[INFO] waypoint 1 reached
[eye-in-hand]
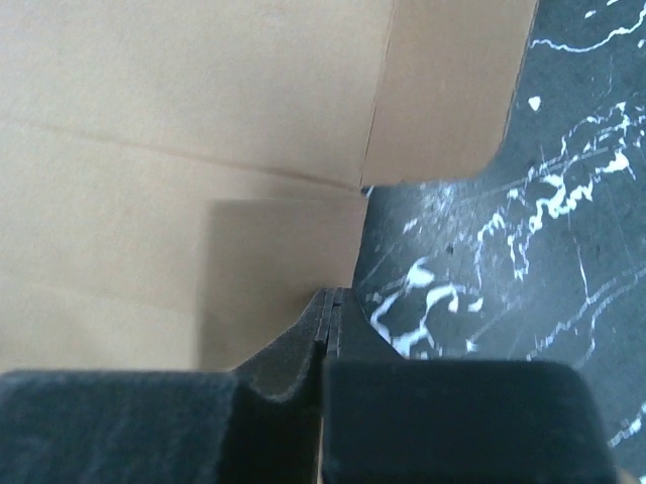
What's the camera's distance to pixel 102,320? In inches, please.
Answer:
It's 7.0 inches away.
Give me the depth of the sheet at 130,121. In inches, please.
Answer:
The depth is 6.4 inches.
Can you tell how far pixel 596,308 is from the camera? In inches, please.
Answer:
Estimated at 6.1 inches.
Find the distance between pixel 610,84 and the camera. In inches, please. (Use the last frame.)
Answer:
5.7 inches, roughly.
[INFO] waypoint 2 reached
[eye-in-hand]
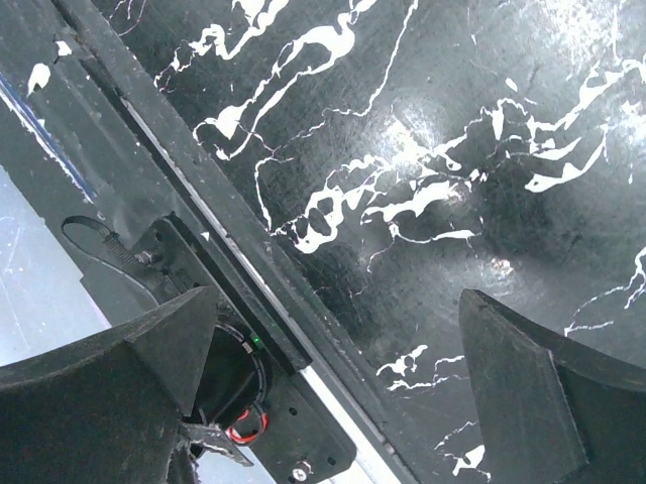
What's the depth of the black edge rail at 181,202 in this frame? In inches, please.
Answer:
About 11.3 inches.
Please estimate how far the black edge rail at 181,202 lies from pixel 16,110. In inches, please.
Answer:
I get 5.7 inches.
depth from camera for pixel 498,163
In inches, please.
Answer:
The depth is 7.6 inches.
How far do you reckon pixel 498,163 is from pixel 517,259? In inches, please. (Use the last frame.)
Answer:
About 1.8 inches.
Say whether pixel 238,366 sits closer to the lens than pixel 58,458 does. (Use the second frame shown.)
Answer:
No.
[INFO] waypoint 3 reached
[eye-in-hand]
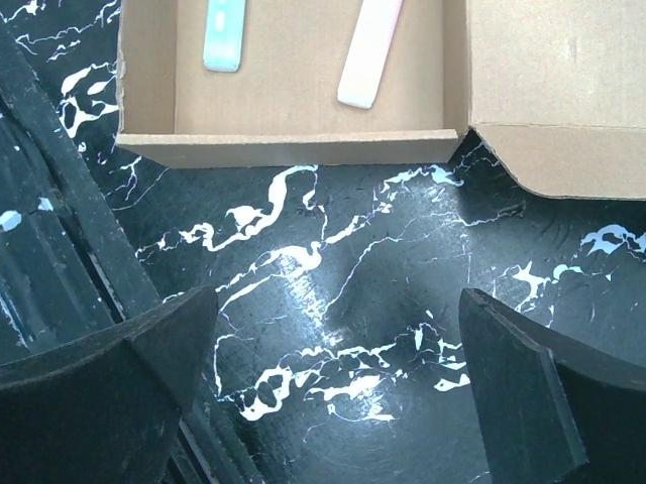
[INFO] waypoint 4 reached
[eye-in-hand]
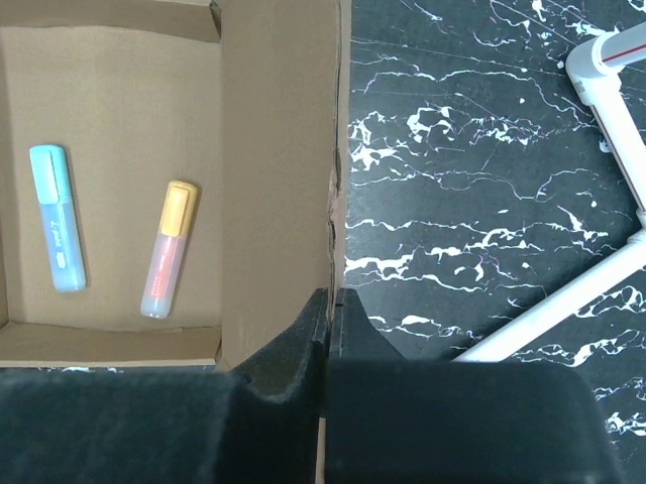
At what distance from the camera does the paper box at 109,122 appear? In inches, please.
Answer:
Depth: 14.4 inches.
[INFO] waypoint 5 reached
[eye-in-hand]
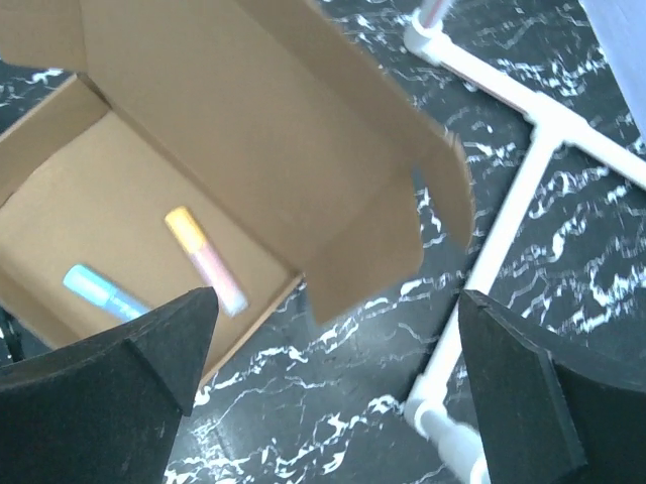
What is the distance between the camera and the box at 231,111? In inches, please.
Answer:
Looks like 12.5 inches.
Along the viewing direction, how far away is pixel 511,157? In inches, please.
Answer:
Somewhere near 19.7 inches.
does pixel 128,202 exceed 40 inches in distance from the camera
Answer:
No.
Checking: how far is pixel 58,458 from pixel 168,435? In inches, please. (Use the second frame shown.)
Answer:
They're about 1.7 inches apart.
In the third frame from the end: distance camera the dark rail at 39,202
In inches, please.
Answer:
12.8 inches from the camera.
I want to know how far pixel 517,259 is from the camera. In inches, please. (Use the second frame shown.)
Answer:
Maybe 7.9 inches.
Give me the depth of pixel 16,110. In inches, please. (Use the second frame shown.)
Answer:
Looks like 12.7 inches.
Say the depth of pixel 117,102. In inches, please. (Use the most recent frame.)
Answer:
15.9 inches from the camera.
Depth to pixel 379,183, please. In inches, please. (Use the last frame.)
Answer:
Around 10.8 inches.
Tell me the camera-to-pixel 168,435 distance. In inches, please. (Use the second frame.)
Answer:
Maybe 4.5 inches.
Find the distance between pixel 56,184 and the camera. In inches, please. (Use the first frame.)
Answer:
About 6.7 inches.
